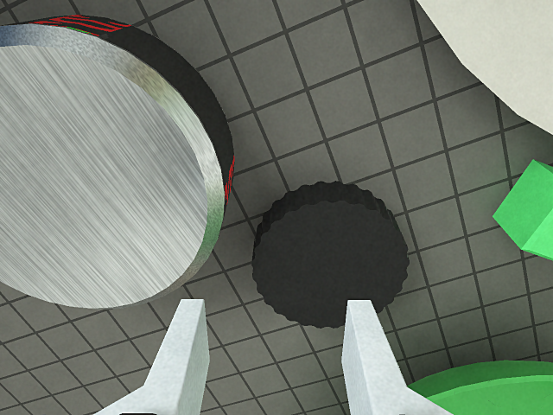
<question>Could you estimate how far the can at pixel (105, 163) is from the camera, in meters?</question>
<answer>around 0.109 meters</answer>
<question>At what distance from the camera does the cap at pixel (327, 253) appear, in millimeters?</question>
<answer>around 145 millimeters</answer>
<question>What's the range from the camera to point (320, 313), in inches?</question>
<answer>around 6.2 inches</answer>
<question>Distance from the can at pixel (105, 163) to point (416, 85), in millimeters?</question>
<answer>around 94 millimeters</answer>
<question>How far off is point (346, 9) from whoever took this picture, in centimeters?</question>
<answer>around 12.3 centimeters</answer>
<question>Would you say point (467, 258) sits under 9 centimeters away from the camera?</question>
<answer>no</answer>
